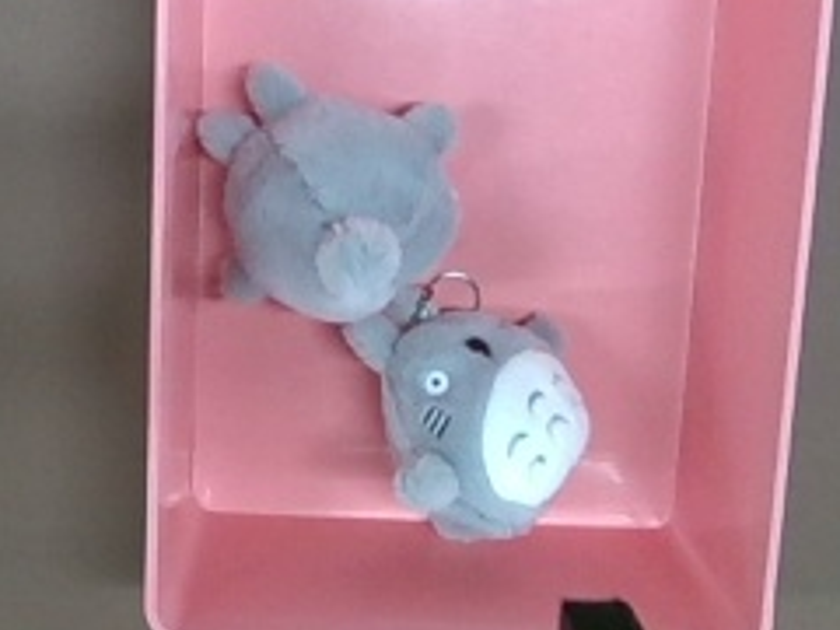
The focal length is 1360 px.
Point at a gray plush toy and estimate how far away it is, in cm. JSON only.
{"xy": [337, 190], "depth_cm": 52.3}
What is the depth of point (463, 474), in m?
0.54
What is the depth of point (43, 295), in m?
0.61
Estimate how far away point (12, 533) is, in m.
0.63
